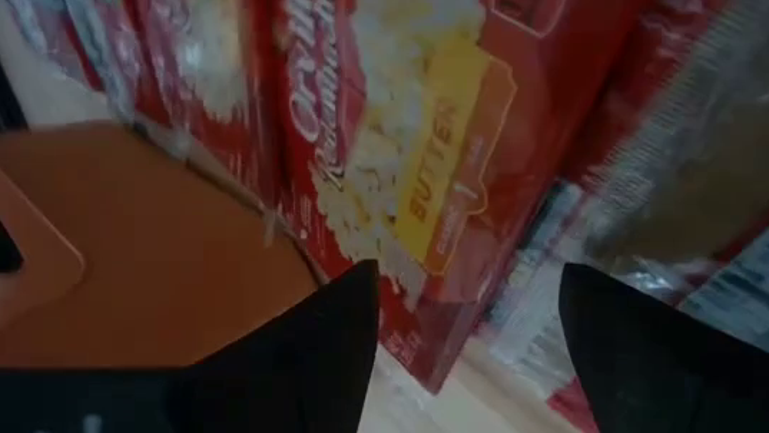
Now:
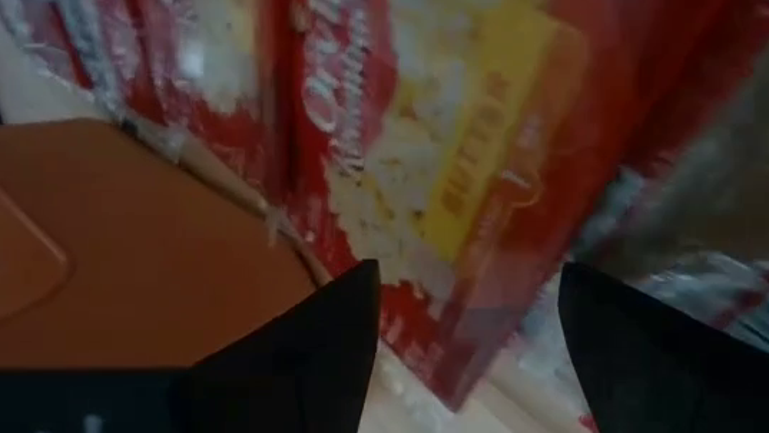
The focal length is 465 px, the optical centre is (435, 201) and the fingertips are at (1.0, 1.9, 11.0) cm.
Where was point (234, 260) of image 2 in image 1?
[236, 252]
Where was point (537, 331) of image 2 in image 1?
[503, 323]
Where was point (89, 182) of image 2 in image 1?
[104, 182]
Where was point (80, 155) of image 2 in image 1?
[96, 157]
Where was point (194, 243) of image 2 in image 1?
[199, 236]
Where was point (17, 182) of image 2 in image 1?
[40, 185]
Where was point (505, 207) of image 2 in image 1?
[461, 214]
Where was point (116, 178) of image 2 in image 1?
[129, 177]
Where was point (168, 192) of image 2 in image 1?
[176, 189]
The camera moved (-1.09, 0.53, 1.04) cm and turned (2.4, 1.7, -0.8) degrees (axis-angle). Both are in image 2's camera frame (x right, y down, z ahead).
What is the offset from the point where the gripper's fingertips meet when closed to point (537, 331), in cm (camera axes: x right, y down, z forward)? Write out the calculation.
Same point in image 1: (503, 323)
Lens distortion: small
Without the rotation = (503, 323) rotated by (-2.4, -1.7, 0.8) degrees = (488, 344)
Disparity in x = 488 - 537 = -49 px
Pixels from centre = 488 - 435 = 53 px
Depth = (focal length × move right - pixels from centre × move ahead) / disparity = (465 × (-1.09) - 53 × 1.04) / (-49) = (-506.85 - 55.12) / (-49) = -561.97 / (-49) = 11.5 cm
Right of the camera = (x - centre x) × depth / focal length = (537 - 435) × 11.5 / 465 = 2.5 cm
Down from the camera = (y - centre y) × depth / focal length = (331 - 201) × 11.5 / 465 = 3.2 cm
From the fingertips = (right, down, depth) - fingertips = (2.5, 3.2, 11.5) - (1.0, 1.9, 11.0) = (1.5, 1.3, 0.5) cm
Would the fingertips close on that exact spot? maybe
